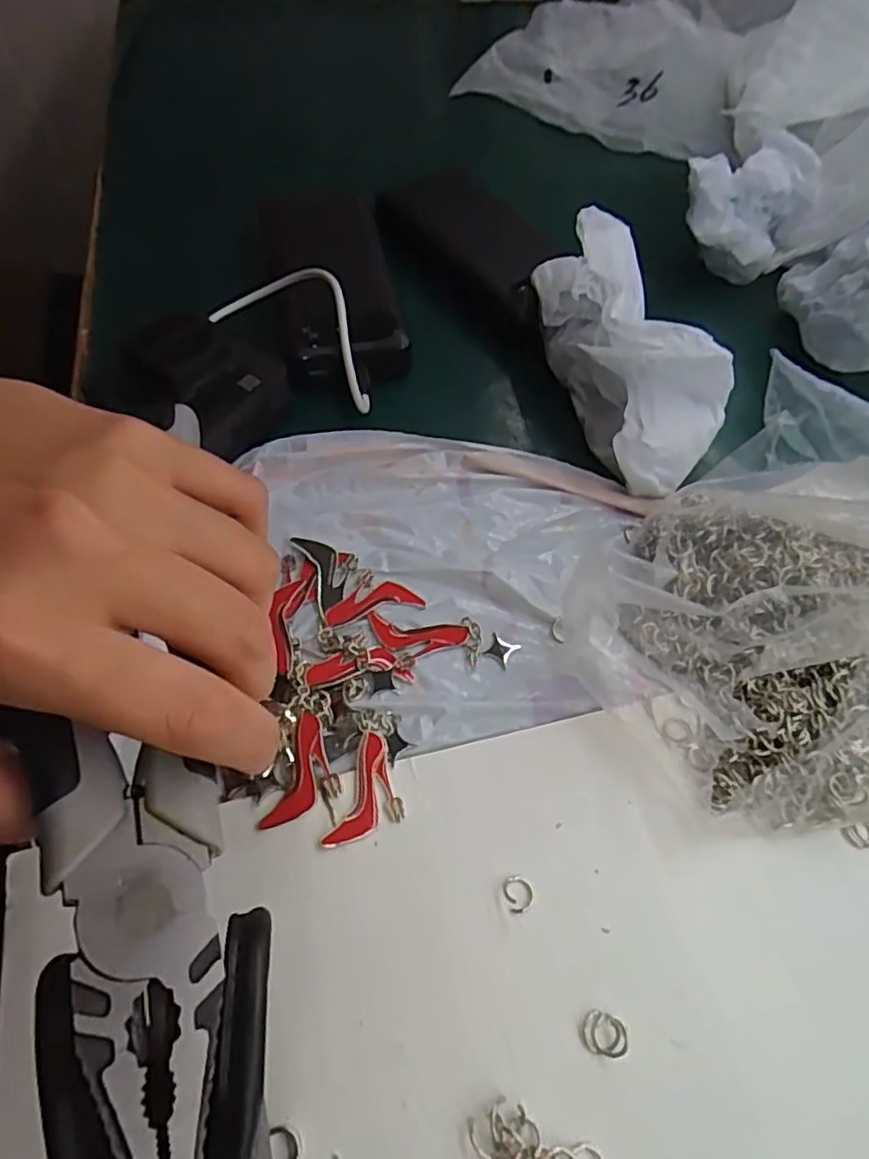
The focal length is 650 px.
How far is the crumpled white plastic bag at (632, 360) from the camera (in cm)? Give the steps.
Edges: (544, 262), (703, 456)
Physical size ≈ 13.3 cm
Apparent size = √((703 - 544)² + (456 - 262)²) = 251 px
Depth = focal length × physical size / apparent size = 650 × 13.3 / 251 = 34.4 cm
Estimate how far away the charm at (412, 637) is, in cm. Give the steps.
Edges: (368, 623), (469, 637)
Physical size ≈ 4.6 cm
Apparent size = √((469 - 368)² + (637 - 623)²) = 102 px
Depth = focal length × physical size / apparent size = 650 × 4.6 / 102 = 29.3 cm
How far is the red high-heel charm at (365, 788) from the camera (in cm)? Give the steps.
Edges: (376, 730), (330, 848)
Physical size ≈ 5.0 cm
Apparent size = √((376 - 330)² + (848 - 730)²) = 127 px
Depth = focal length × physical size / apparent size = 650 × 5.0 / 127 = 25.6 cm
